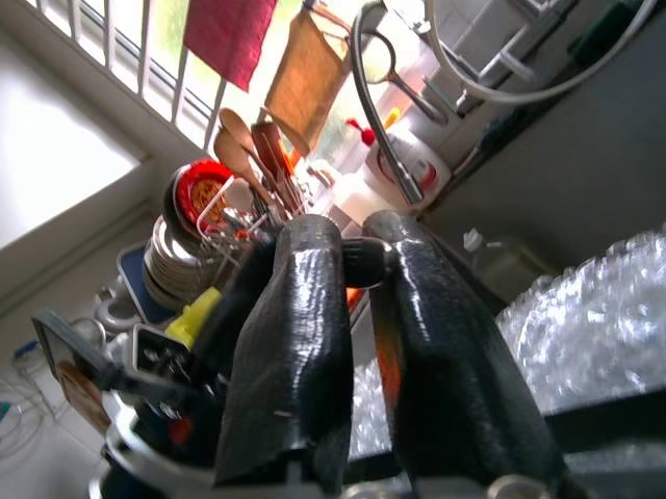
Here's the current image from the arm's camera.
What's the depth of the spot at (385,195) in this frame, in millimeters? Its depth is about 770 millimeters.
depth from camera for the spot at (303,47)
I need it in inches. It's about 26.7 inches away.
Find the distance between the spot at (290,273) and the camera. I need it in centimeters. 6.9 centimeters or so.
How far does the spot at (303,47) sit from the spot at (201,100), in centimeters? Roughly 32.9 centimeters in a straight line.
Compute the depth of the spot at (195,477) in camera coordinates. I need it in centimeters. That's 18.6 centimeters.
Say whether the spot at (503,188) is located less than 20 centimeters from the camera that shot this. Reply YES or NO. NO
